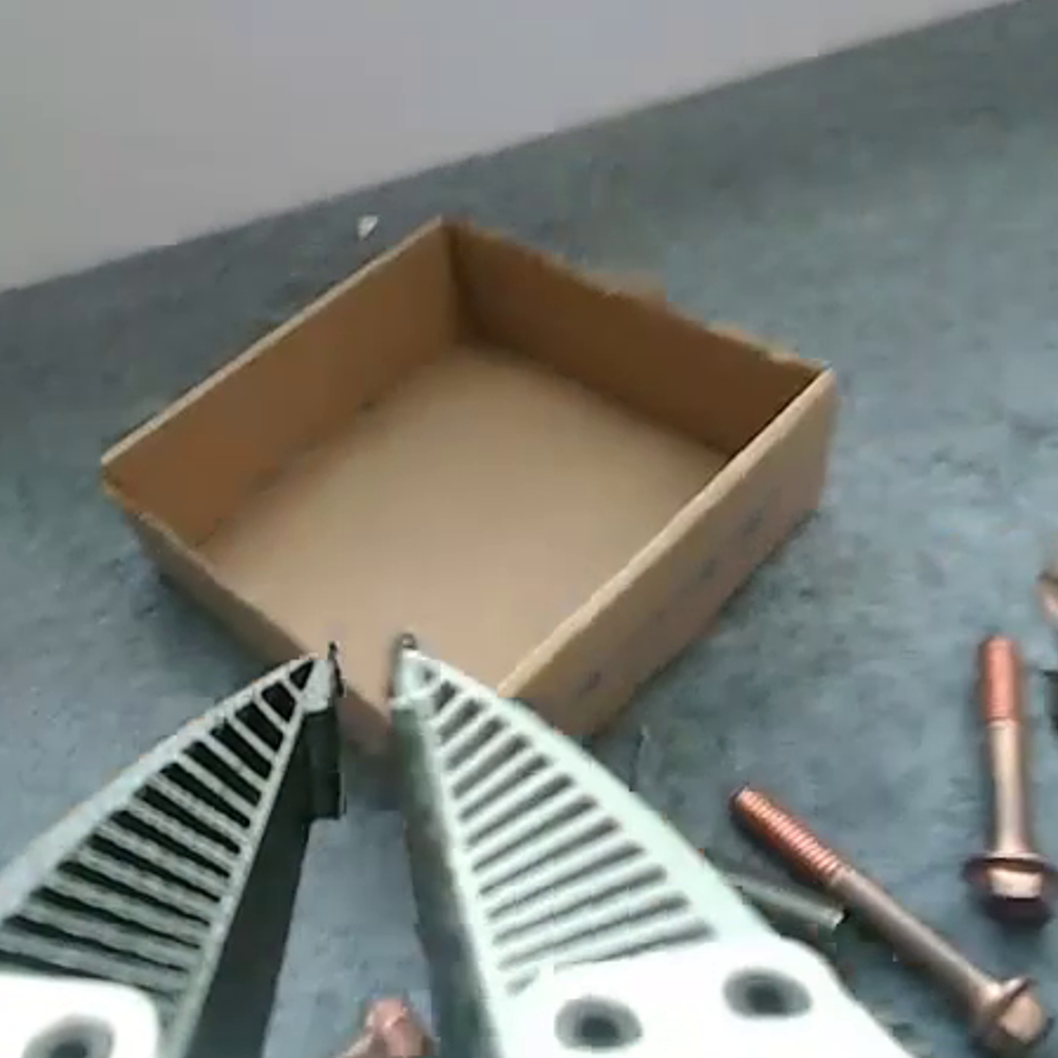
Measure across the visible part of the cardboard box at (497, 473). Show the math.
Physical size ≈ 15.8 cm
Edges: (312, 304), (685, 644)
Apparent size = √((685 - 312)² + (644 - 304)²) = 505 px
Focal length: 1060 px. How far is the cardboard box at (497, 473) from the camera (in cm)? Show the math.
Distance = focal length · physical size / apparent size = 1060 · 15.8 / 505 = 33.2 cm
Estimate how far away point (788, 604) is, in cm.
30.3
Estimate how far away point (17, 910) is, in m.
0.085
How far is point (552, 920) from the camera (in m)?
0.085
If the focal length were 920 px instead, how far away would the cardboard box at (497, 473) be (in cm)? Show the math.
Distance = focal length · physical size / apparent size = 920 · 15.8 / 505 = 28.8 cm
